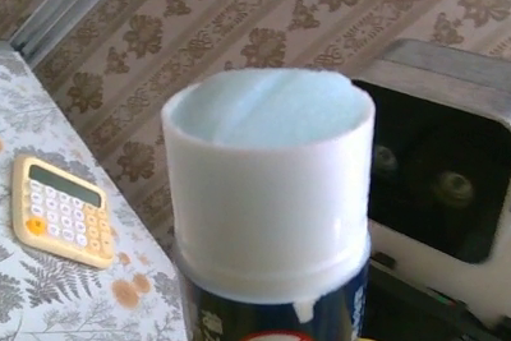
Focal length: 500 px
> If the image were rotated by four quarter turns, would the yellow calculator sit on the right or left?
left
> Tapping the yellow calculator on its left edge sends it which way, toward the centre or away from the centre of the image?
toward the centre
